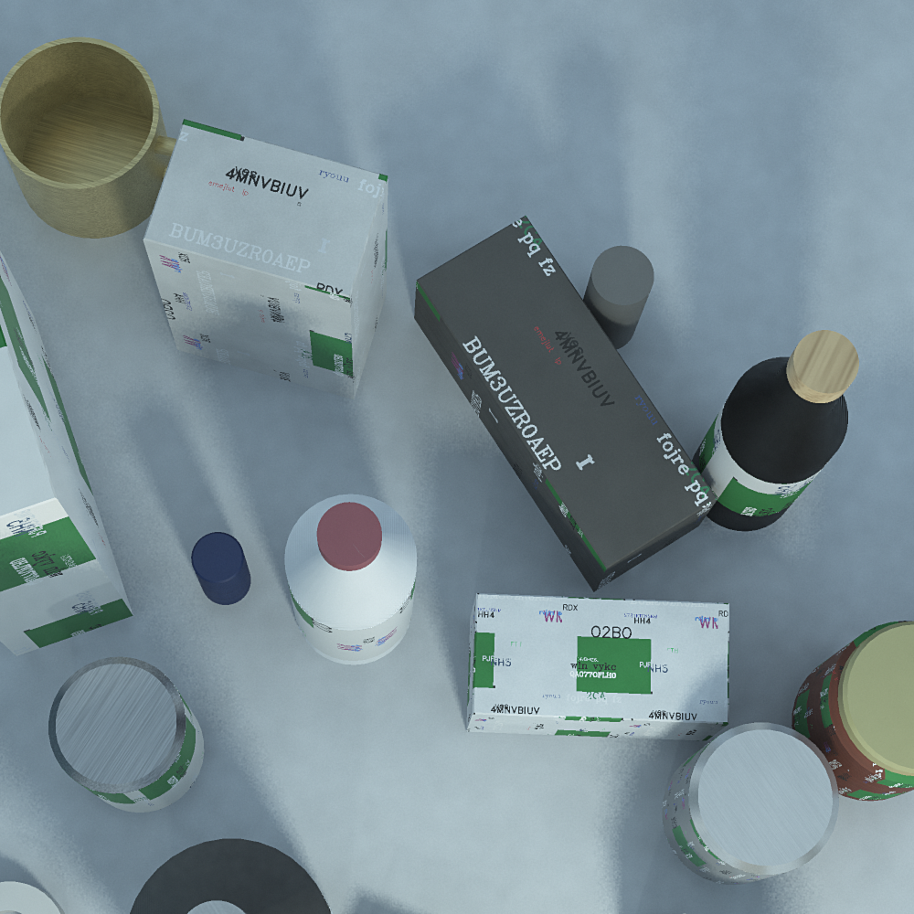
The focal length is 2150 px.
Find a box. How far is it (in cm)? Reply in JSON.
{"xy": [598, 667], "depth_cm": 109.4}
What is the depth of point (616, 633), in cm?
109.8
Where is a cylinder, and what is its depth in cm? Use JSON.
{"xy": [221, 568], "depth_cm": 111.1}
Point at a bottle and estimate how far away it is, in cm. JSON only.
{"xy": [352, 578], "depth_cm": 101.0}
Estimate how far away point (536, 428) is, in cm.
113.2
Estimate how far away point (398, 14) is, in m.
1.261
